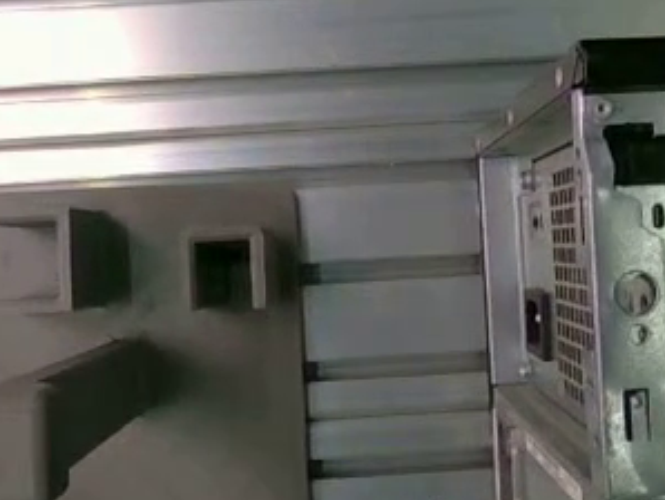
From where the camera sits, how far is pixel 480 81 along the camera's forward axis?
364 mm

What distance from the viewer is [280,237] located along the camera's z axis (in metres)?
0.362

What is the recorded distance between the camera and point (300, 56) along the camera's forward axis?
0.366 m

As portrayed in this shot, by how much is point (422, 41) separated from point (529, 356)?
0.136m

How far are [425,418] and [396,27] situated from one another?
0.162 meters

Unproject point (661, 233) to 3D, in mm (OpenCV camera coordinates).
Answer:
(73, -4, 193)

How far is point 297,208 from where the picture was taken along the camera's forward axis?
366 mm

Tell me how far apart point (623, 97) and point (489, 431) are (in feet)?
0.659

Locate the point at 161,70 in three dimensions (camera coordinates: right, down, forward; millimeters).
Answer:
(-70, -75, 368)

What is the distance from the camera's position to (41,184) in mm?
370

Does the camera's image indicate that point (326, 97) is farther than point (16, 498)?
Yes

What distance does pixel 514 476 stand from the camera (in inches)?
12.74

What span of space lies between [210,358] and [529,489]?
0.456 ft

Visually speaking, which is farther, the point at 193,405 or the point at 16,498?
the point at 193,405

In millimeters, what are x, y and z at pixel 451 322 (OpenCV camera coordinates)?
(49, 30, 365)

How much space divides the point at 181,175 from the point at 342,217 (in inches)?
2.70

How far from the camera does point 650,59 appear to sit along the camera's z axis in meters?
0.192

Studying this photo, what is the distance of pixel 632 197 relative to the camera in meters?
0.193

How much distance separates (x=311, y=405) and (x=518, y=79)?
0.160 metres

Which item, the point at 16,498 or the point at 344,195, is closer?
the point at 16,498

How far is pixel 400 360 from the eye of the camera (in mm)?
365
